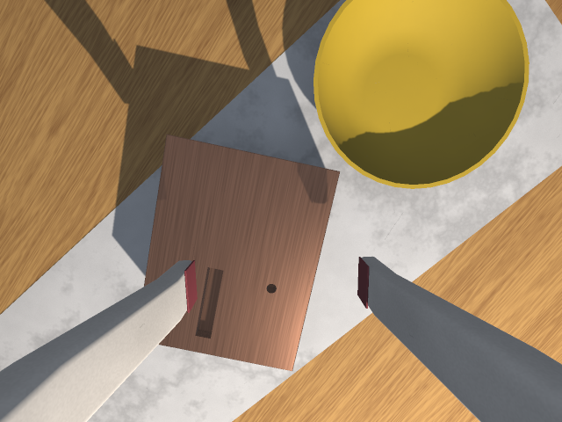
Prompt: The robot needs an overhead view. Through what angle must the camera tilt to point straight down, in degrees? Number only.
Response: 8

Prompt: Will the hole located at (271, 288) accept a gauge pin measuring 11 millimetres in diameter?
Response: no

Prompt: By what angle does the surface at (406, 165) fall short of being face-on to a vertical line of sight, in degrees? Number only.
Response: 43

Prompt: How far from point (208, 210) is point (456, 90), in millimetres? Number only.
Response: 212

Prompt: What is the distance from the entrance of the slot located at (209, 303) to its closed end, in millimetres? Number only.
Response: 8

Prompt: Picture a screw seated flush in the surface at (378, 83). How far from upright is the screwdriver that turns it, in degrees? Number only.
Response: 0

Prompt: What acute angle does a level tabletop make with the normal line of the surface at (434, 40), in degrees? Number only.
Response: 61

